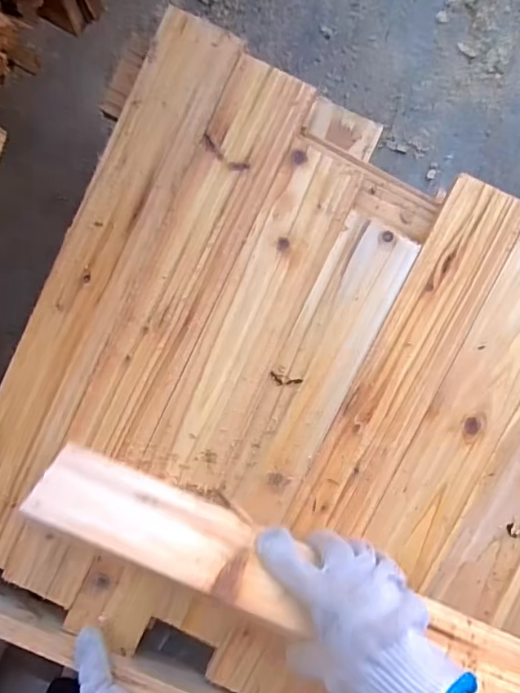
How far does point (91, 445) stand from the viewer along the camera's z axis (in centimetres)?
45.5

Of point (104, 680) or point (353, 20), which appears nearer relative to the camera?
point (104, 680)

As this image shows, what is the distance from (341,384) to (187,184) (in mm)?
222

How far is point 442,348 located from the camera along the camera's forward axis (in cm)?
44.3

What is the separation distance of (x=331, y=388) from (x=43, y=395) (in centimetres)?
26.1

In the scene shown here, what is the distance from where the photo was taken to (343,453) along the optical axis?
448 mm

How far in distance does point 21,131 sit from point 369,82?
0.480 metres

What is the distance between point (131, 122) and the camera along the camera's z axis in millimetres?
447

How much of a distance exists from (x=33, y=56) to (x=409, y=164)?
0.471 m

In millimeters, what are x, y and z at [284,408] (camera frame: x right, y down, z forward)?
(22, 57, 451)

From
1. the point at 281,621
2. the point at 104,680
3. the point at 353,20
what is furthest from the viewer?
the point at 353,20

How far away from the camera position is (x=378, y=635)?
332 millimetres

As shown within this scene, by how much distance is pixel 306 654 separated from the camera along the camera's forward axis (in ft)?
1.193

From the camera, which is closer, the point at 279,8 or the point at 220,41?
the point at 220,41

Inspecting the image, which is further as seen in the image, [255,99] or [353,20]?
[353,20]

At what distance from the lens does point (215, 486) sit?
1.484 ft

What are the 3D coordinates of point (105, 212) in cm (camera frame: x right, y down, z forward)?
(-13.5, -11.6, 45.0)

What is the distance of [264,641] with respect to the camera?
0.459 meters

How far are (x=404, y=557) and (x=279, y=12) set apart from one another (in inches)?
28.15

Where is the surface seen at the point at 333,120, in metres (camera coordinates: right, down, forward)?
(0.070, -0.211, 0.482)

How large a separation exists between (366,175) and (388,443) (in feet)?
0.800

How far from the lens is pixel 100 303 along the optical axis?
452mm

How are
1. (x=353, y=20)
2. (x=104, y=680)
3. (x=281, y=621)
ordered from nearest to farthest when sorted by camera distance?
(x=281, y=621)
(x=104, y=680)
(x=353, y=20)
